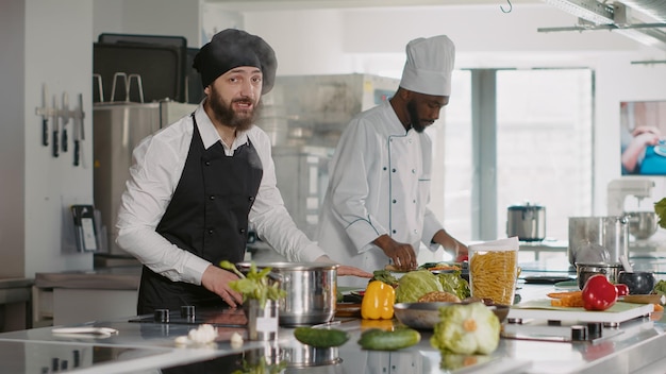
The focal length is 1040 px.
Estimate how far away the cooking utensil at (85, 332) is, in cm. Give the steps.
Opposite edges: (51, 330), (118, 332)
Actual size ≈ 16.3 cm
Size in pixels = √((118 − 51)² + (332 − 330)²) = 67 px
Depth = focal length × actual size ÷ size in pixels = 1040 × 16.3 ÷ 67 = 253.0 cm
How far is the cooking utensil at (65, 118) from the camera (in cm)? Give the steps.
Opposite edges: (65, 92), (64, 152)
Actual size ≈ 30.3 cm
Size in pixels = √((65 − 64)² + (152 − 92)²) = 60 px
Depth = focal length × actual size ÷ size in pixels = 1040 × 30.3 ÷ 60 = 525.2 cm
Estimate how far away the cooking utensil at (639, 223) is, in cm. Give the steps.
Opposite edges: (628, 225), (658, 226)
Actual size ≈ 23.3 cm
Size in pixels = √((658 − 628)² + (226 − 225)²) = 30 px
Depth = focal length × actual size ÷ size in pixels = 1040 × 23.3 ÷ 30 = 807.7 cm
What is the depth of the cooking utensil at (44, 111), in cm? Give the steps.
Opposite edges: (42, 84), (48, 144)
Actual size ≈ 29.5 cm
Size in pixels = √((48 − 42)² + (144 − 84)²) = 60 px
Depth = focal length × actual size ÷ size in pixels = 1040 × 29.5 ÷ 60 = 511.3 cm
